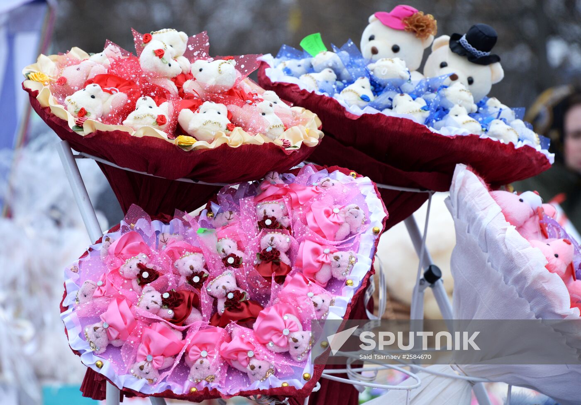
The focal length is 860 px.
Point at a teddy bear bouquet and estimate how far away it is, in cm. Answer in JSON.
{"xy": [224, 285], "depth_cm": 103.3}
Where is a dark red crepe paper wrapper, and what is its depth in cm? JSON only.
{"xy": [404, 150], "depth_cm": 123.4}
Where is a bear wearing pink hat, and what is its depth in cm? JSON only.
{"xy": [399, 36], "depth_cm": 132.7}
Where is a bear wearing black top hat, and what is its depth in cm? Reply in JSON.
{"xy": [467, 60], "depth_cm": 133.5}
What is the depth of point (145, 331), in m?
0.992
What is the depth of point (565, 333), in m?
1.069
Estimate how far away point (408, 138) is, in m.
1.207
